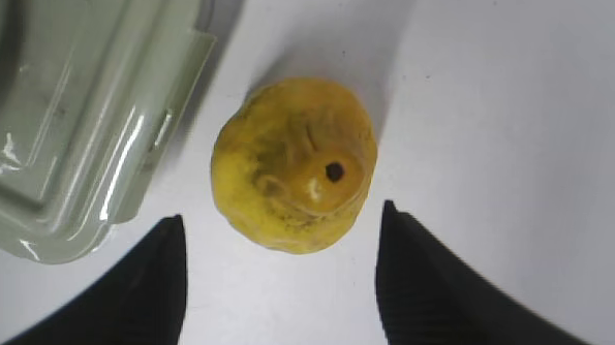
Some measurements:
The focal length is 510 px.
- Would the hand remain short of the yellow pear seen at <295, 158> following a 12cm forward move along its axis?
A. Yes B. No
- B
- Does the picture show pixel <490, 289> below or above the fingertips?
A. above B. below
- B
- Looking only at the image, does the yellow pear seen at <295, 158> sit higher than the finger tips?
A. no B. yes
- B
